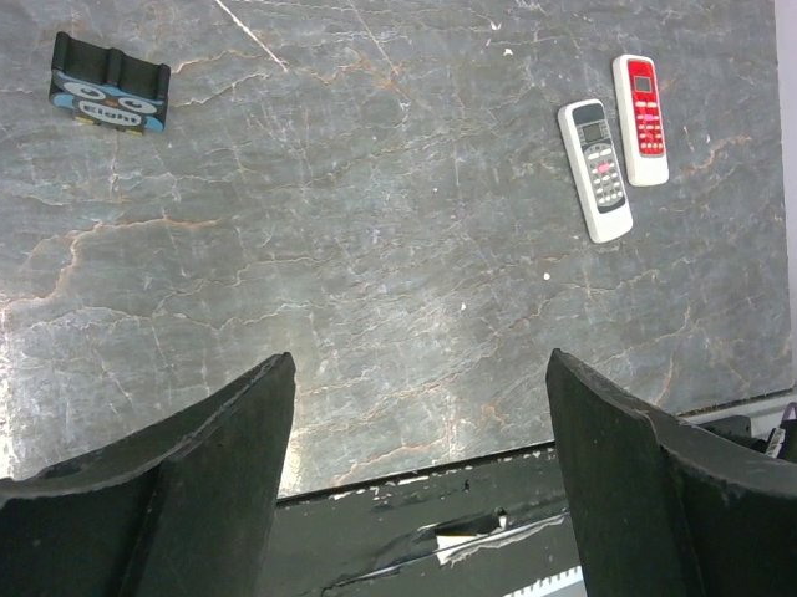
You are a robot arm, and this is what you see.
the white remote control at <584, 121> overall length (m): 0.134
